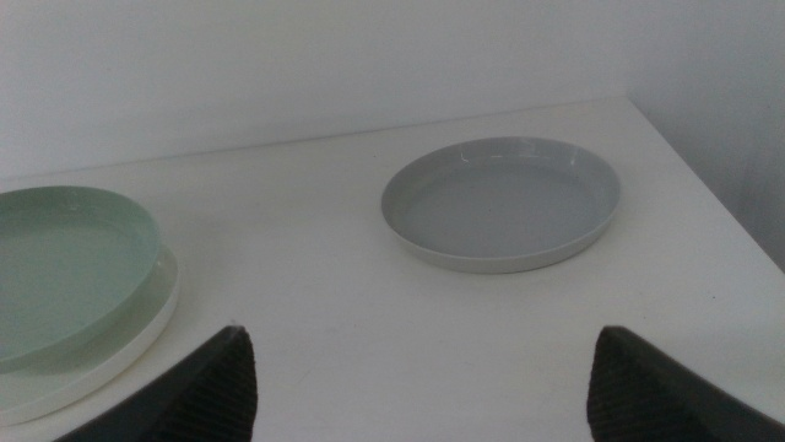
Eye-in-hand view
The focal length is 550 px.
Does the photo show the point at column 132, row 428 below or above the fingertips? Below.
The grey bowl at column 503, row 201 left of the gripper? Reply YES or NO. NO.
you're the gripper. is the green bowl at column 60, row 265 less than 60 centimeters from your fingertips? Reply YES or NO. YES.
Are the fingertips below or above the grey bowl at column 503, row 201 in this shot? Below.
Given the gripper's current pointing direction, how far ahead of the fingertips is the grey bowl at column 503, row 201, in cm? Roughly 32.9 centimeters.
